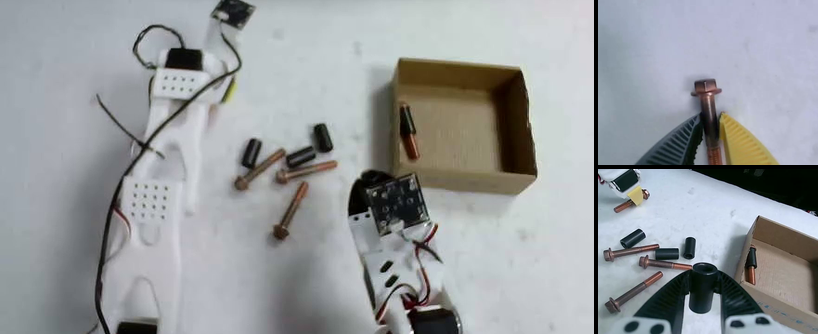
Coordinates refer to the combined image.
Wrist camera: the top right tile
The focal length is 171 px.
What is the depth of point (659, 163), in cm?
8.1
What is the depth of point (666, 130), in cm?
12.1
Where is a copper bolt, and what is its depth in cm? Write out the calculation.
Pixel: (707, 103)
Endpoints: (705, 79), (708, 164)
Apparent size = sqrt((708 - 705)^2 + (164 - 79)^2) = 85 px
Actual size ≈ 5.5 cm
Depth = focal length * actual size / apparent size = 171 * 5.5 / 85 = 11.1 cm
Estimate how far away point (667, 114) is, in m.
0.120
